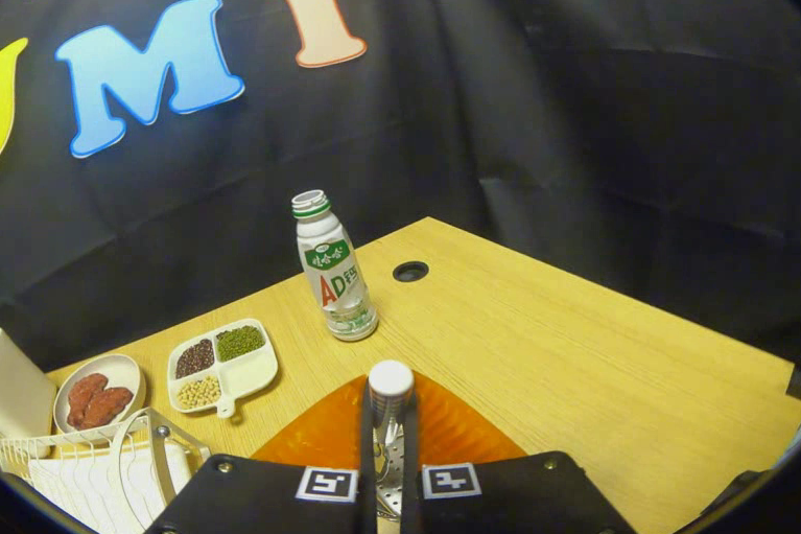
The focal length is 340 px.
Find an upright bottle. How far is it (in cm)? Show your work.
Location: (335, 267)
Edges: (306, 274), (355, 257)
Size in the image = sqrt((355 - 306)^2 + (274 - 257)^2) = 52 px
Real size: about 5.4 cm
Depth = focal length * real size / size in the image = 340 * 5.4 / 52 = 35.3 cm
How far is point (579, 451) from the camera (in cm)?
19.0
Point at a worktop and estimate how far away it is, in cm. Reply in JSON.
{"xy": [549, 355], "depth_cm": 29.7}
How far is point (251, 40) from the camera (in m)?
0.556
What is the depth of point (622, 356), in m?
0.263
